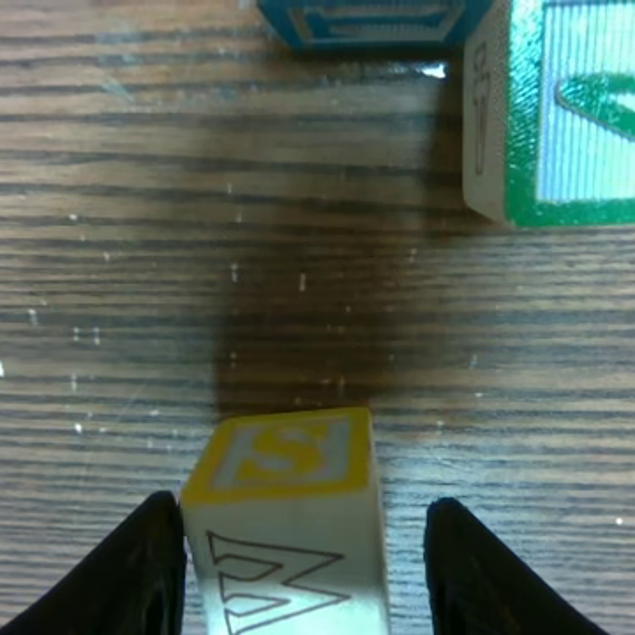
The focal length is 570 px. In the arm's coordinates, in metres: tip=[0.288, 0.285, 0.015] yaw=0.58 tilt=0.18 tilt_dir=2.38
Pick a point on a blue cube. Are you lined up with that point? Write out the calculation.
Blue cube: at (366, 27)
Spot straight below the gripper: (318, 525)
Offset right in the image ≈ 0.006 m
Offset up in the image ≈ 0.077 m
Image right, in the arm's axes = (cos(yaw), sin(yaw)) = (cos(0.58), sin(0.58)) = (0.836, 0.548)
Image up, in the arm's axes = (-sin(yaw), cos(yaw)) = (-0.548, 0.836)
Move = offset right × image right + offset up × image up = 0.006 × (0.836, 0.548) + 0.077 × (-0.548, 0.836) = (-0.037, 0.068) m
Goal = tip + move = (0.288, 0.285) + (-0.037, 0.068) = (0.251, 0.353) m
Distance to move = √((-0.037)² + 0.068²) = 0.077 m
Lined up (within 0.02 m)? 0.077 ≥ 0.02, so no
